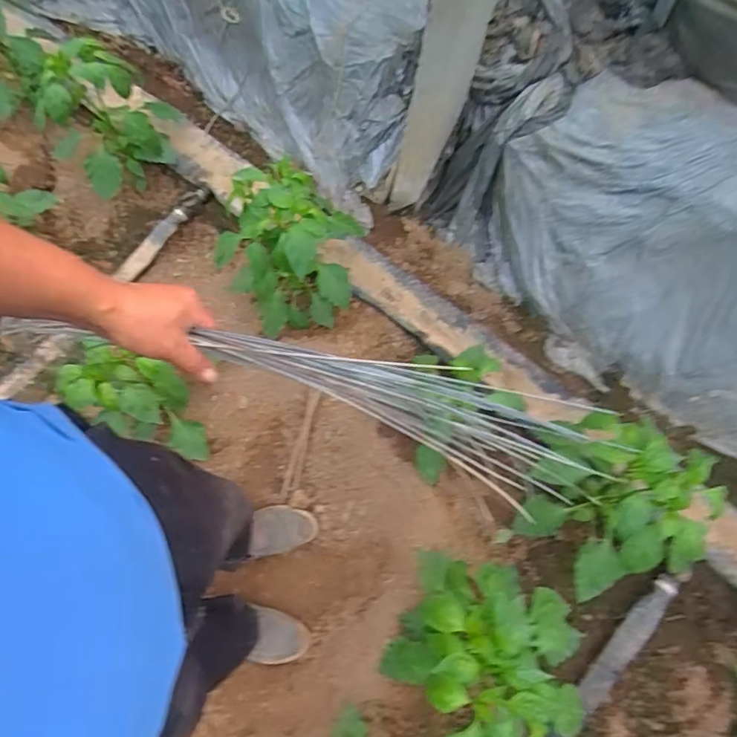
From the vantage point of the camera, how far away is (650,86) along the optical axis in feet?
3.825

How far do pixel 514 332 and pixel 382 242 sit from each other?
44.6 cm

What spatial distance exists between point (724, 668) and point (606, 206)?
3.475ft

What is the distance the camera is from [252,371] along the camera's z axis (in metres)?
1.301

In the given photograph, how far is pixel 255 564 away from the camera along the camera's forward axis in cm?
125.8

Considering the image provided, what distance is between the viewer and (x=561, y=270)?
4.345ft

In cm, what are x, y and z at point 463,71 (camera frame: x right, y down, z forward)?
(22.3, -69.8, 124.1)

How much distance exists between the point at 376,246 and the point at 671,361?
811mm

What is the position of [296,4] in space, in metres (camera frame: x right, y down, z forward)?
(-0.180, -0.916, 1.327)

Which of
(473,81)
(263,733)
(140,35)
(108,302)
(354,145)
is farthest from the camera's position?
(140,35)

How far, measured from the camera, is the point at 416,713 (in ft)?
3.636

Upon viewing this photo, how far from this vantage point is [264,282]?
118.2 cm

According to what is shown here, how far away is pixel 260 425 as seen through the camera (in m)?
1.309

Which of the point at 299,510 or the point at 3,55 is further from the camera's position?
the point at 3,55

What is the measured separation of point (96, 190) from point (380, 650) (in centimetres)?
144.2

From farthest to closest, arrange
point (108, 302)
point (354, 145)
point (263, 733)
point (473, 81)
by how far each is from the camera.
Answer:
point (354, 145)
point (473, 81)
point (263, 733)
point (108, 302)

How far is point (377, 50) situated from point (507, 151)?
1.388ft

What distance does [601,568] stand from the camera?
1.003 m

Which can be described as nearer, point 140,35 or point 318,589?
point 318,589

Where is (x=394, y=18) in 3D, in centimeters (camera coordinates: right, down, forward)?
(6.3, -85.8, 129.2)

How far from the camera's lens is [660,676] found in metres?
1.171

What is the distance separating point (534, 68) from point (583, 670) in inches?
52.98

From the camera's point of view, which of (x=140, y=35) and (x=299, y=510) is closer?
(x=299, y=510)
